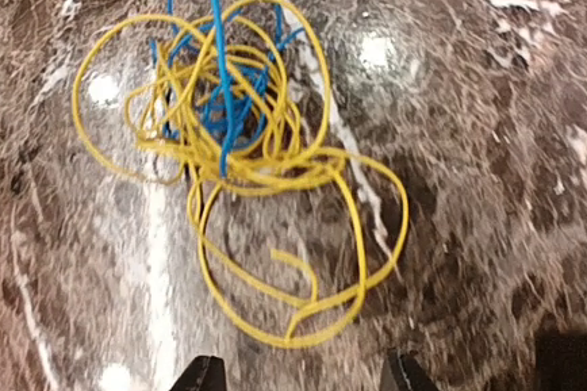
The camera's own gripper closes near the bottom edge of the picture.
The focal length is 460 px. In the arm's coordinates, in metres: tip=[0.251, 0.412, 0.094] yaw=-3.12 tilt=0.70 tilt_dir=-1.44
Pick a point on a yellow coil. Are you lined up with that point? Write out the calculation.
Yellow coil: pixel (282, 164)
Spot straight below the gripper: (322, 324)
Error right in the picture ≈ -0.016 m
Error up in the picture ≈ 0.064 m
Picture right, in the arm's axes = (cos(yaw), sin(yaw)) = (cos(-3.12), sin(-3.12)) = (-1.000, -0.022)
Picture up, in the arm's axes = (-sin(yaw), cos(yaw)) = (0.022, -1.000)
Move = error right · picture right + error up · picture up = -0.016 · (-1.000, -0.022) + 0.064 · (0.022, -1.000) = (0.017, -0.064) m
Goal = tip + move = (0.251, 0.412) + (0.017, -0.064) = (0.268, 0.348) m
Length of the move = √(0.017² + (-0.064)²) = 0.066 m
Lined up (within 0.02 m)? 0.066 ≥ 0.02, so no
